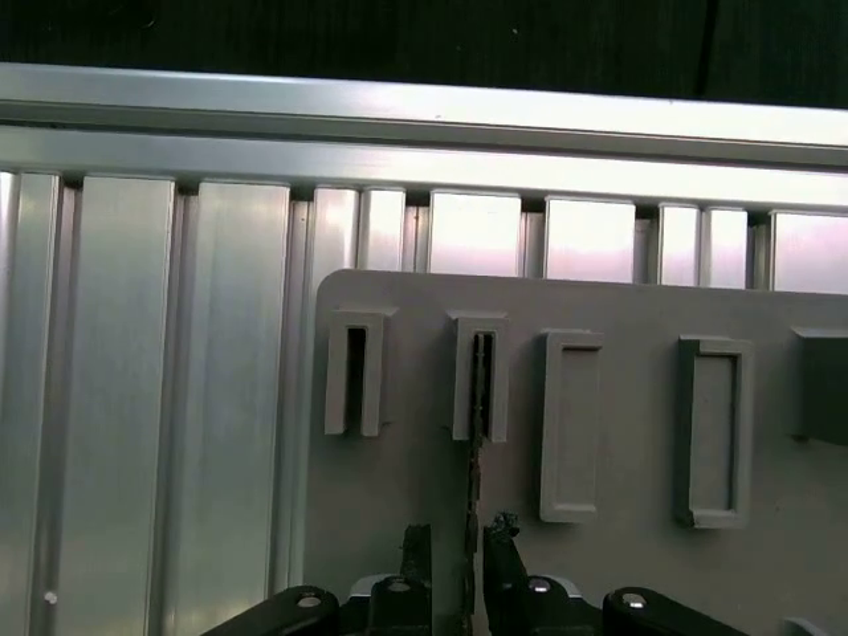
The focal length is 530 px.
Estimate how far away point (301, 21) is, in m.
1.005
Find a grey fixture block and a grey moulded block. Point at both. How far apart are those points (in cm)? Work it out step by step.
Grey fixture block: at (573, 423), depth ≈ 16.3 cm
Grey moulded block: at (717, 365), depth ≈ 16.3 cm
Difference in the image plane ≈ 4.9 cm
Depth difference = 16.3 - 16.3 = 0.0 cm
Distance = √(difference in the image plane² + depth difference²) = √(4.9² + 0.0²) = 4.9 cm
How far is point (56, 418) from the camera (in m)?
0.176
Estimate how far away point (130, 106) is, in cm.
17.5
